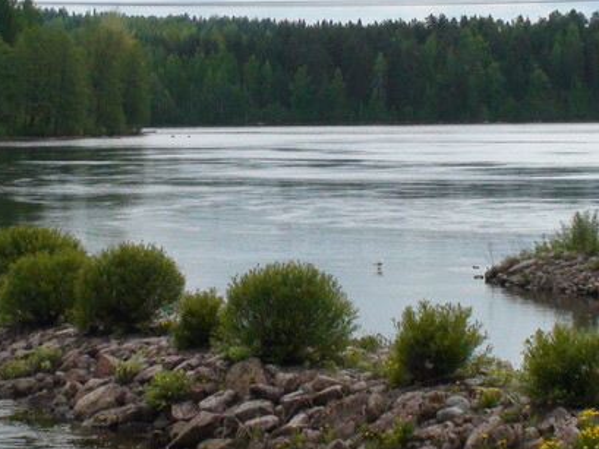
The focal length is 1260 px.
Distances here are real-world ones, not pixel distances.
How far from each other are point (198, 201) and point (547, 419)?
4225 cm

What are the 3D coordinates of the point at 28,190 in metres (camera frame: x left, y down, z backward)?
(13.18, -1.62, -60.67)

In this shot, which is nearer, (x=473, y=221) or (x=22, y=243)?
(x=22, y=243)

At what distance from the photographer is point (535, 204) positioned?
5156 centimetres

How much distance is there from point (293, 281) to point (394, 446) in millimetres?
3866

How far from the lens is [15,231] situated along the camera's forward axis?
24616 millimetres

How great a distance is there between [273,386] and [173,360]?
6.76 feet

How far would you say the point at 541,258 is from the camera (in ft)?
103

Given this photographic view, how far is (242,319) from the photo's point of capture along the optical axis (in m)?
17.0

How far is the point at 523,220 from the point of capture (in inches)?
1768

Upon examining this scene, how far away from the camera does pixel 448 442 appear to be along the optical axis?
42.9ft

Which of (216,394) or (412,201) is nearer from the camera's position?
(216,394)

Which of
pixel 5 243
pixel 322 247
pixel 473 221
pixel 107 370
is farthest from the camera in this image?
pixel 473 221

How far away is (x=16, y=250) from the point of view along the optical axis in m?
24.2

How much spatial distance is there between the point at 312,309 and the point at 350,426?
2833mm

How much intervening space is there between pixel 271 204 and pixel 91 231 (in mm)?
12948

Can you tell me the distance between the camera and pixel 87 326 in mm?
19739

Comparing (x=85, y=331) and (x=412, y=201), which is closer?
(x=85, y=331)

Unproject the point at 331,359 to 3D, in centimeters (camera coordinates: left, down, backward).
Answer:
(-42, 176, -1671)

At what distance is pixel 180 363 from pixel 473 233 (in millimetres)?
24824

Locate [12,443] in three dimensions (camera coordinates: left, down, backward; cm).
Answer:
(346, 264, -1519)

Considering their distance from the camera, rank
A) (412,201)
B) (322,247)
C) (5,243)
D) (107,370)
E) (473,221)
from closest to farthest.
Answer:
(107,370)
(5,243)
(322,247)
(473,221)
(412,201)

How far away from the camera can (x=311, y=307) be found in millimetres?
16779
